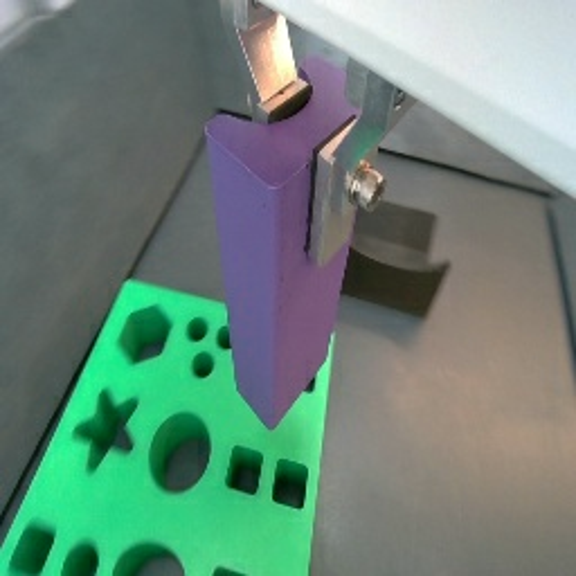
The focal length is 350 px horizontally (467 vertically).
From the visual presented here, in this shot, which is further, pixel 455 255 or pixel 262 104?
pixel 455 255

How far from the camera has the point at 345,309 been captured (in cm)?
43.3

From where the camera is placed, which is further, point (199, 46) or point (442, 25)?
point (199, 46)

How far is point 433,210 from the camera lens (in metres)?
0.516

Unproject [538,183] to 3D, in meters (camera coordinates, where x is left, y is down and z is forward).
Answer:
(-0.390, -0.122, 0.528)

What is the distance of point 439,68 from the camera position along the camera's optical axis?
0.067 metres

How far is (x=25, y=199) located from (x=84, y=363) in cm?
14.5

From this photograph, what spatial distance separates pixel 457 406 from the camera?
1.237ft

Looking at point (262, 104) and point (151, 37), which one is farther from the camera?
point (151, 37)

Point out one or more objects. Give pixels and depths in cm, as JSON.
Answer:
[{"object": "tall purple column", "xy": [275, 271], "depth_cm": 13.9}]

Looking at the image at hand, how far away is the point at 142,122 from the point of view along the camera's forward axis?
0.465m

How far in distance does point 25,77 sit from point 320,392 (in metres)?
0.353

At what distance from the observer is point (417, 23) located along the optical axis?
68 millimetres

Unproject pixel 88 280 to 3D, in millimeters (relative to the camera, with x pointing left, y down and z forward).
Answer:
(222, -9, 405)

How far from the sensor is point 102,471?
293 mm

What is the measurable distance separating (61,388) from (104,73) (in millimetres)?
271

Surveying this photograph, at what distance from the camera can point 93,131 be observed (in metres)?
0.397

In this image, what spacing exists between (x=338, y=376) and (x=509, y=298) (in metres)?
0.241
